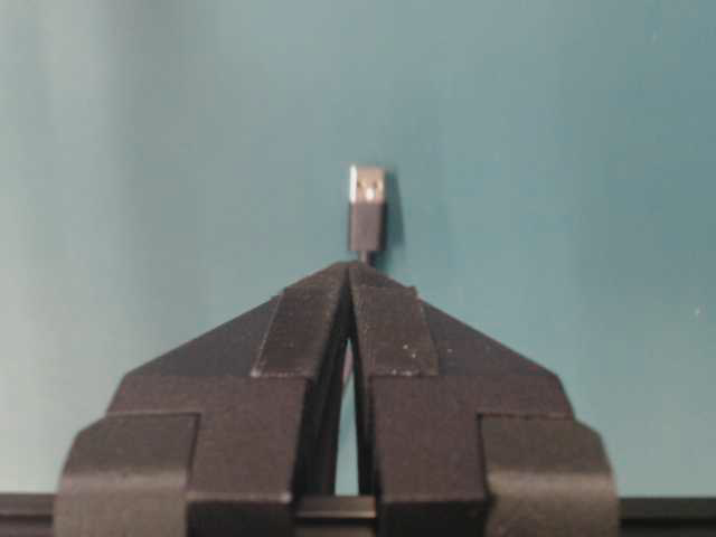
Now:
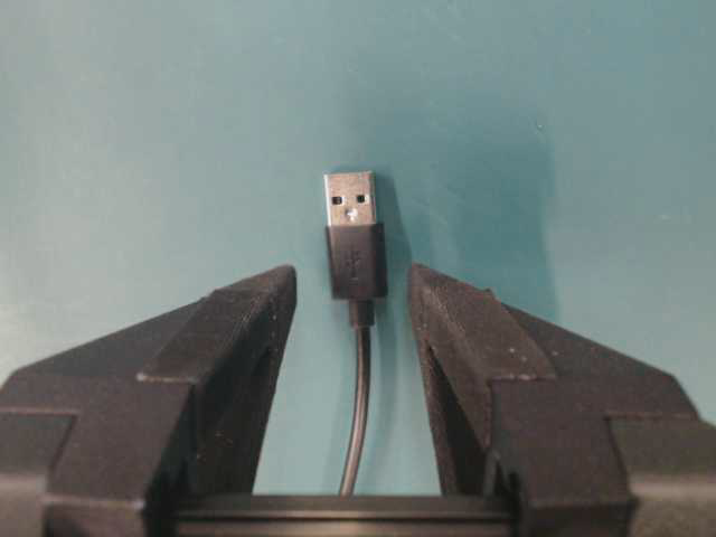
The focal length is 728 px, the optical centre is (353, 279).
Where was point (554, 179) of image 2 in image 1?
[540, 193]
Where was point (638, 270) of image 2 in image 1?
[591, 261]
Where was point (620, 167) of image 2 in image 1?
[584, 190]
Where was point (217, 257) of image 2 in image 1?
[299, 220]
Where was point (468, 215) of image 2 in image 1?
[479, 211]
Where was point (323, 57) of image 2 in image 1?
[395, 95]
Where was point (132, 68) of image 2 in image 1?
[263, 84]
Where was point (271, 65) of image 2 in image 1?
[359, 95]
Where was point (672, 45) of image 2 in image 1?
[623, 116]
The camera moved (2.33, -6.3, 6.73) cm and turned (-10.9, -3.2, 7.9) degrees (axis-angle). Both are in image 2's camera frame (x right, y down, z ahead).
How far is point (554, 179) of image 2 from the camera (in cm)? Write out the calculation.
Match in image 1: (540, 193)
Lens distortion: small
Without the rotation = (540, 193) rotated by (10.9, 3.2, -7.9) degrees = (569, 15)
Parallax in y = 15 - 179 = -164 px
Pixels from centre = 15 - 279 = -264 px
Depth = (focal length * move down - pixels from centre * move ahead) / parallax = (728 * (-6.3) - (-264) * 6.73) / (-164) = (-4586.4 - (-1776.72)) / (-164) = -2809.68 / (-164) = 17.1 cm
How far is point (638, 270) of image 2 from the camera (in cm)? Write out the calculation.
Match in image 1: (591, 261)
Lens distortion: small
Without the rotation = (591, 261) rotated by (10.9, 3.2, -7.9) degrees = (629, 81)
Parallax in y = 81 - 270 = -189 px
Pixels from centre = 81 - 279 = -198 px
Depth = (focal length * move down - pixels from centre * move ahead) / parallax = (728 * (-6.3) - (-198) * 6.73) / (-189) = (-4586.4 - (-1332.54)) / (-189) = -3253.86 / (-189) = 17.2 cm
